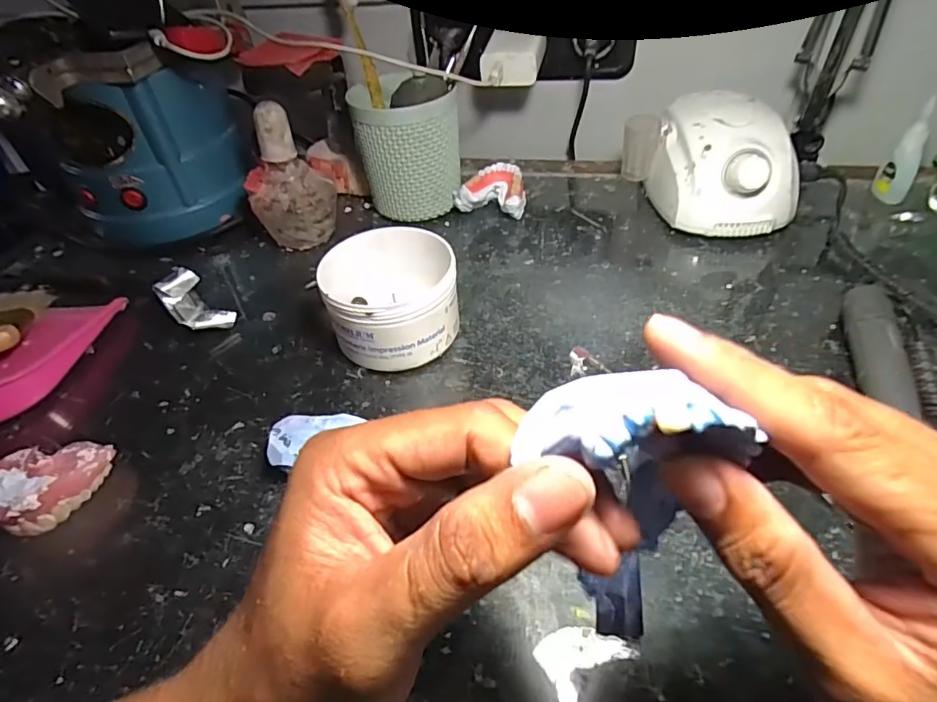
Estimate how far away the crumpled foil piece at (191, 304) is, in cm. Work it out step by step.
Edge pixels: (171, 271), (232, 328)
Physical size ≈ 6.5 cm
Size in the image = √((232 - 171)² + (328 - 271)²) = 83 px
Focal length ≈ 540 px
Distance = focal length · physical size / size in the image = 540 · 6.5 / 83 = 42.3 cm
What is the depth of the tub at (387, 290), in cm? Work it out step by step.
Edge pixels: (387, 226), (387, 372)
Physical size ≈ 10.3 cm
Size in the image = 372 - 226 = 146 px
Distance = focal length · physical size / size in the image = 540 · 10.3 / 146 = 38.1 cm
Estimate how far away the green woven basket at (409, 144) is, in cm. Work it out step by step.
Edge pixels: (350, 87), (448, 212)
Physical size ≈ 14.8 cm
Size in the image = √((448 - 350)² + (212 - 87)²) = 159 px
Distance = focal length · physical size / size in the image = 540 · 14.8 / 159 = 50.3 cm
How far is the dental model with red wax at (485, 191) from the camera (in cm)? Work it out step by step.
Edge pixels: (454, 195), (526, 195)
Physical size ≈ 6.8 cm
Size in the image = 526 - 454 = 72 px
Distance = focal length · physical size / size in the image = 540 · 6.8 / 72 = 51.0 cm
